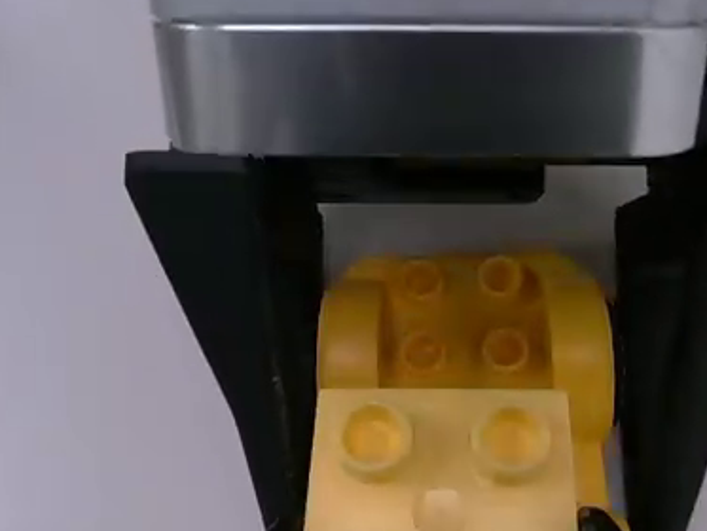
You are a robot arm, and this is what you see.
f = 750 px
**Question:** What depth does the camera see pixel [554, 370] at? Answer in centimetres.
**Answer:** Pixel [554, 370] sits about 10.6 centimetres away.

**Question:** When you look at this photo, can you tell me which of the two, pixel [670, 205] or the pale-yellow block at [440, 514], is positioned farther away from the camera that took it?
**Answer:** The farther one is pixel [670, 205].

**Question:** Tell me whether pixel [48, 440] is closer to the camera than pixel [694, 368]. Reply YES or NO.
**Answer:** NO

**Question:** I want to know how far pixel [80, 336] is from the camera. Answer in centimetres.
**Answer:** 18.3 centimetres.

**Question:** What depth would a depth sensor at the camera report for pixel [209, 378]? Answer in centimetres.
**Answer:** 17.4 centimetres or so.

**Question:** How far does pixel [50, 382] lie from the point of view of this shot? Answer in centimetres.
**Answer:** 17.8 centimetres from the camera.

